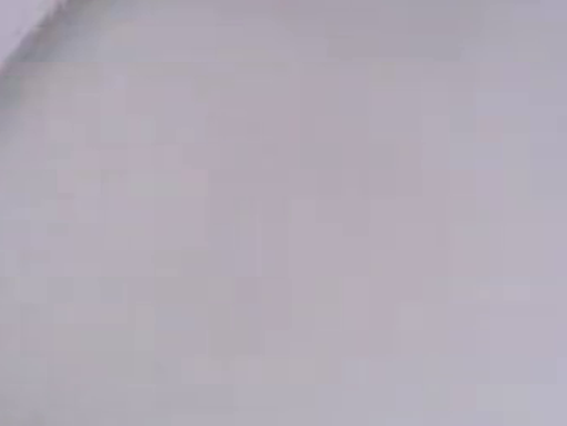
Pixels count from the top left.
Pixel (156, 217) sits 15 in from the camera.
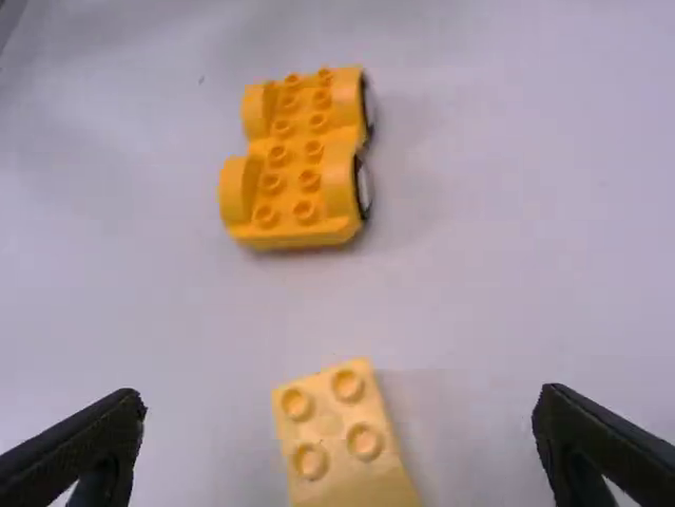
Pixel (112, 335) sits 7 in from the camera.
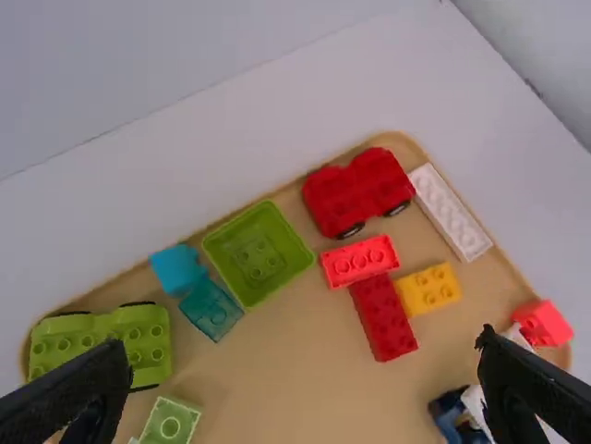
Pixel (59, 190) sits 12 in from the camera.
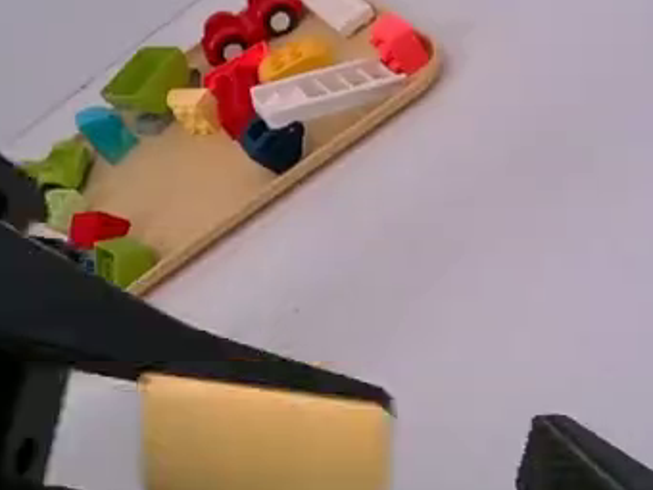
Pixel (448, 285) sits 16 in from the camera.
